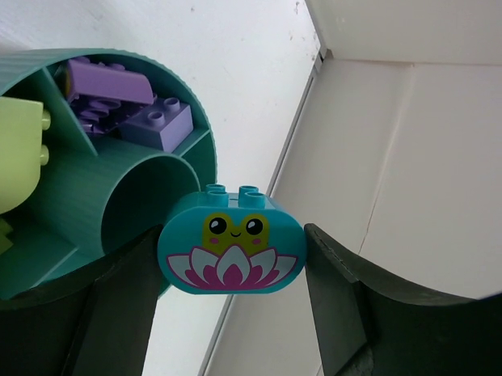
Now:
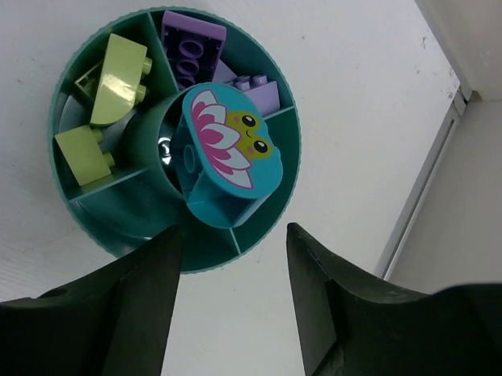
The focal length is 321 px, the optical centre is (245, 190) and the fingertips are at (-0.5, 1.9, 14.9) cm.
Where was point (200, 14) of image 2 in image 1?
[109, 56]
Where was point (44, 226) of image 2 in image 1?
out of view
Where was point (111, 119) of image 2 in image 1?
[13, 205]
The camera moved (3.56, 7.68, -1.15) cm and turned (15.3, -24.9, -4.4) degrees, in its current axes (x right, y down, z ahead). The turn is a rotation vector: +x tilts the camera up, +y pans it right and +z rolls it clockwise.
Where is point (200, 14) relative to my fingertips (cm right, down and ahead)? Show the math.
Same point in image 1: (109, 56)
Lens distortion: small
With the camera's turn undone = (109, 56) rotated by (-15.3, 24.9, 4.4) degrees = (266, 152)
Disparity in y = 152 - 14 = 138 px
Pixels from centre = 152 - 190 = -38 px
Depth = (focal length × move down - pixels from centre × move ahead) / disparity = (321 × 7.68 - (-38) × (-1.15)) / 138 = (2465.28 - 43.7) / 138 = 2421.58 / 138 = 17.5 cm
Right of the camera ≈ -2.6 cm
Down from the camera ≈ -9.7 cm
Offset = (right, down, depth) - fingertips = (-2.6, -9.7, 17.5) - (-0.5, 1.9, 14.9) = (-2.1, -11.6, 2.6) cm
Between the fingers? no
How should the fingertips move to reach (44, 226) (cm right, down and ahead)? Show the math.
Same point in image 1: out of view, so can't triangulate
Depth ≈ 22.9 cm
Right of the camera ≈ -14.6 cm
Down from the camera ≈ 2.6 cm
Offset = (right, down, depth) - fingertips = (-14.6, 2.6, 22.9) - (-0.5, 1.9, 14.9) = (-14.1, 0.7, 8.0) cm
Between the fingers? no
